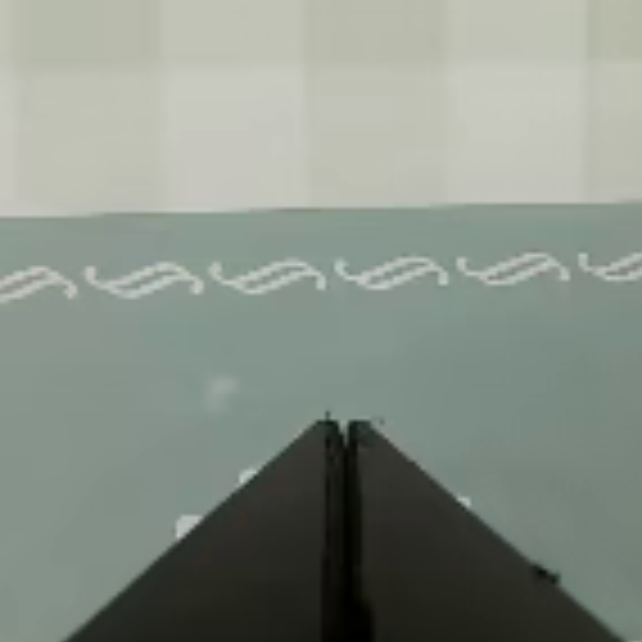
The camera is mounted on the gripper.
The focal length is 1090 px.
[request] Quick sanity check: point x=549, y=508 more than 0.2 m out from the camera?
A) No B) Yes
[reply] B
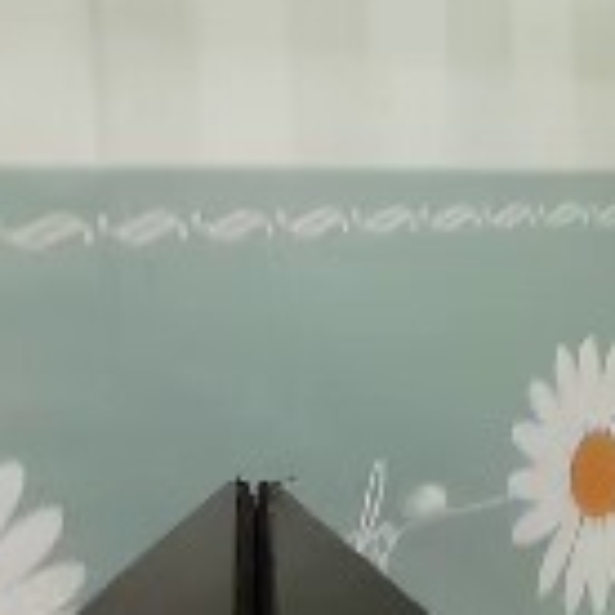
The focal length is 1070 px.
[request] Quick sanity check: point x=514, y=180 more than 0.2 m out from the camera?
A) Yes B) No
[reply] A
